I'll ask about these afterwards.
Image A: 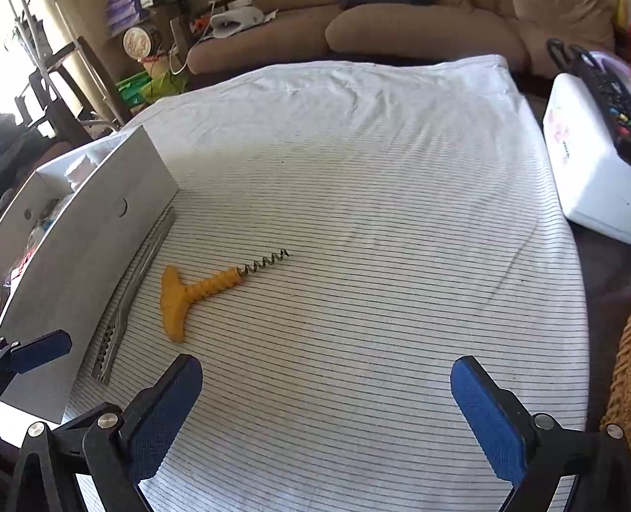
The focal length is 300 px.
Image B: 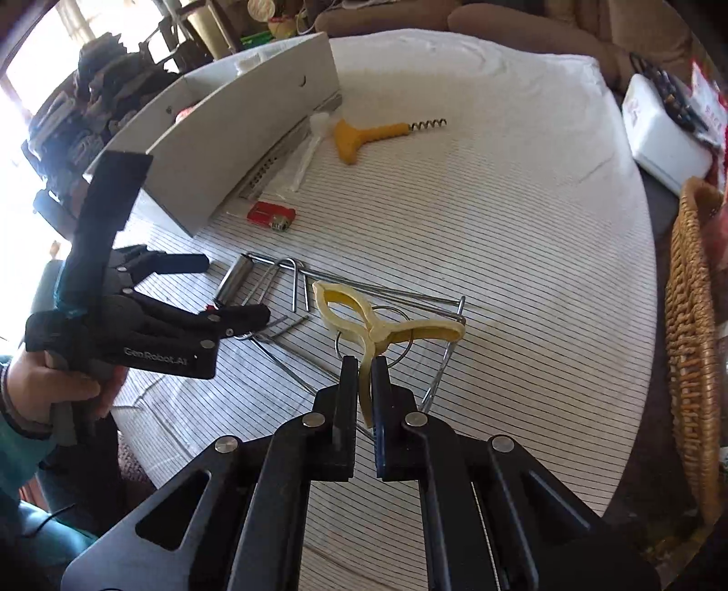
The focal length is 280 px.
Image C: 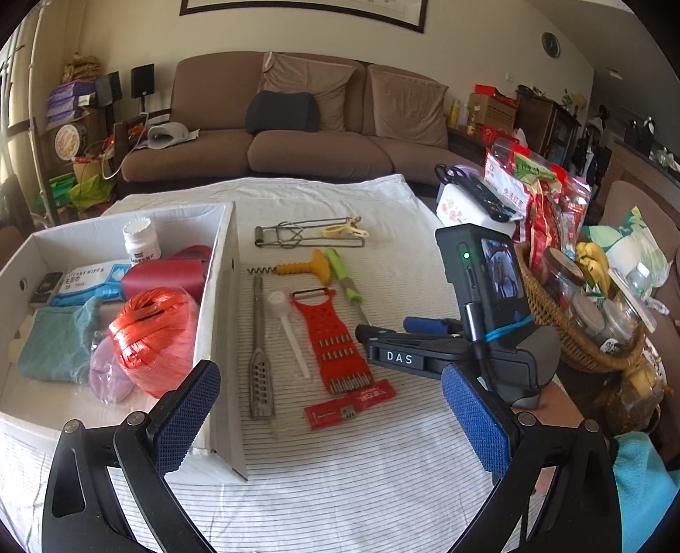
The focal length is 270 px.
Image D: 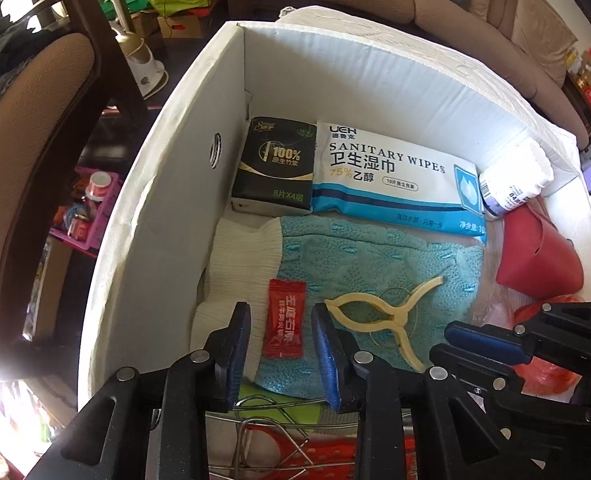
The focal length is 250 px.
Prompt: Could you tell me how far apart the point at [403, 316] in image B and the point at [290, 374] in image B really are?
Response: 8.4cm or so.

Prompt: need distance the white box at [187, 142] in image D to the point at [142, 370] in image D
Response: roughly 9.8cm

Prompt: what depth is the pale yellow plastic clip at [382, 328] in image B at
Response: I'd estimate 13.5cm.

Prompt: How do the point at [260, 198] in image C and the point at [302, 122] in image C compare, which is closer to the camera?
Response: That would be the point at [260, 198] in image C.

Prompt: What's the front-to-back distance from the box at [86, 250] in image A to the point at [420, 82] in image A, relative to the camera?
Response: by 15.6cm

